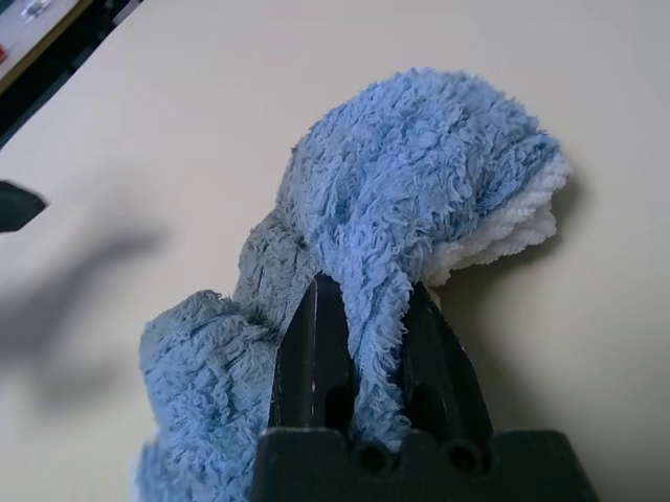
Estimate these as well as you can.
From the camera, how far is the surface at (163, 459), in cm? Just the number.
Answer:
10.2
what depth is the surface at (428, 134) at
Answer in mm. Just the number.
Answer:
104
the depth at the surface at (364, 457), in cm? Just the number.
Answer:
6.3
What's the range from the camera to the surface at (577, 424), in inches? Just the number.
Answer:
4.1
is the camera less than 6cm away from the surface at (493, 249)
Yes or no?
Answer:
No
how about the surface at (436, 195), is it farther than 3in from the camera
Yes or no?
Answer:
Yes
